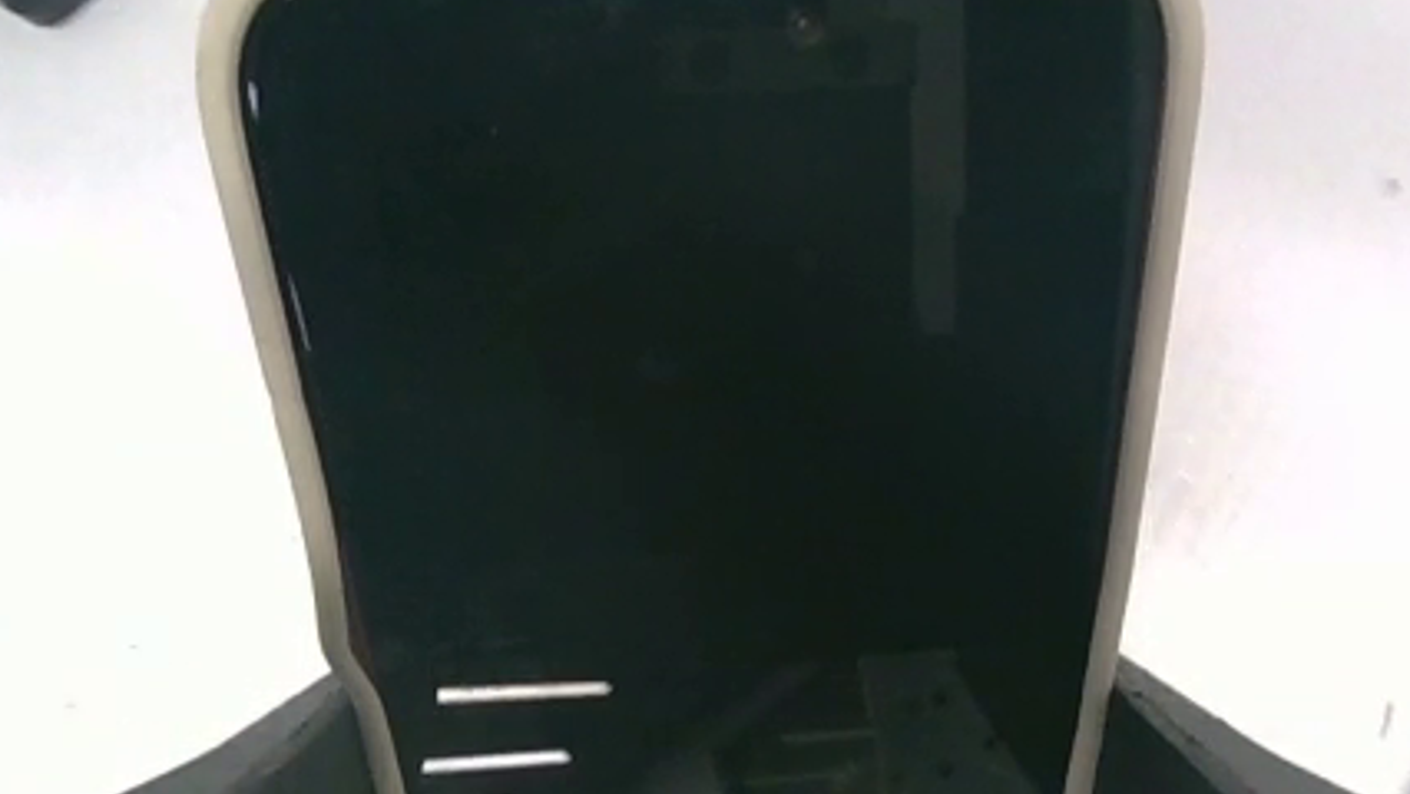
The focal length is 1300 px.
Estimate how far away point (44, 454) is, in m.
0.285
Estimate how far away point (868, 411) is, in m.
0.106
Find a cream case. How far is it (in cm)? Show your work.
Pixel: (703, 478)
Opposite edges: (304, 531), (1141, 496)
Apparent size = sqrt((1141 - 304)**2 + (531 - 496)**2) = 838 px
True size ~ 7.3 cm
Depth = focal length * true size / apparent size = 1300 * 7.3 / 838 = 11.3 cm
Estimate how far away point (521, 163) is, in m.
0.095
